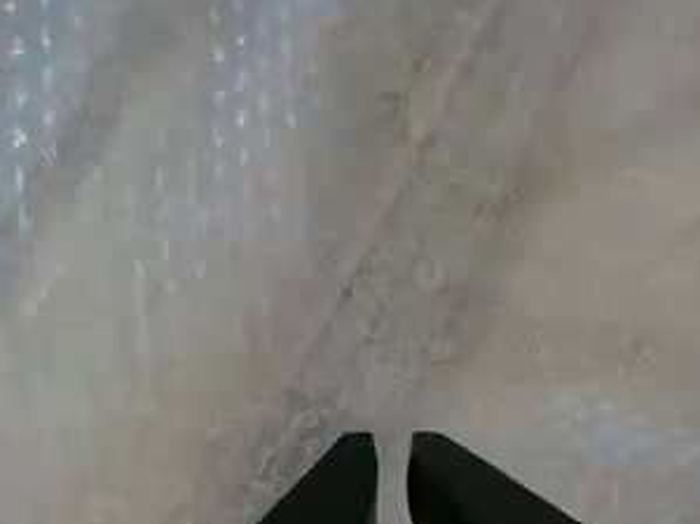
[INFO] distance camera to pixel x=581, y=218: 22 cm.
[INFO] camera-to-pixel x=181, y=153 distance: 22 cm.
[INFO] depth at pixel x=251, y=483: 20 cm.
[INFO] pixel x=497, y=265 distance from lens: 22 cm.
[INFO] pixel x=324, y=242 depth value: 22 cm.
